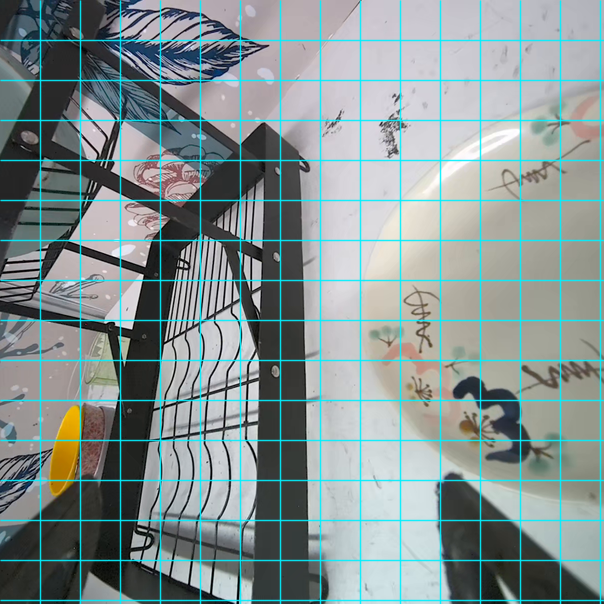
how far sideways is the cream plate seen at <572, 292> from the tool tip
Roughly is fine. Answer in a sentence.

The lateral offset of the cream plate seen at <572, 292> from the gripper fingertips is 0.15 meters right.

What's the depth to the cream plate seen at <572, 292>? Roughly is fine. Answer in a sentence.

The depth of the cream plate seen at <572, 292> is 0.17 meters.

